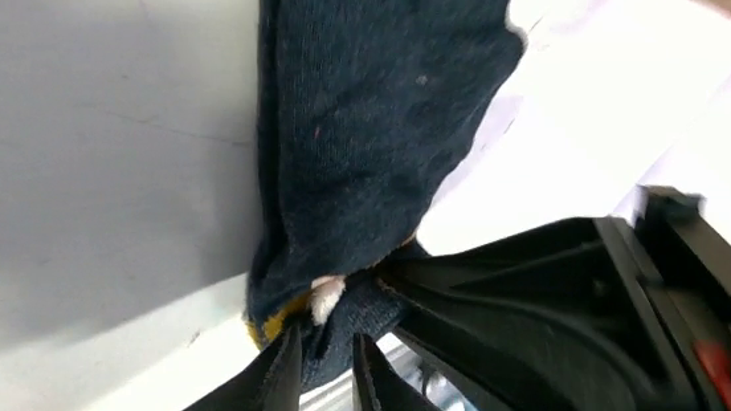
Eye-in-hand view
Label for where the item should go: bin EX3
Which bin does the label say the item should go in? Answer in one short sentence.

The item should go in bin EX3.

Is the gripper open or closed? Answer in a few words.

Slightly open.

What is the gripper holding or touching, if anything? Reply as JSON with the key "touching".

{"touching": "dark blue fabric item"}

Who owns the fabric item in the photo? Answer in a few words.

Can't tell from the photo.

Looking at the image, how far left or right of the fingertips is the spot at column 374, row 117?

right: 1.3 centimeters

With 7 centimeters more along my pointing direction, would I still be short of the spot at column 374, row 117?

no

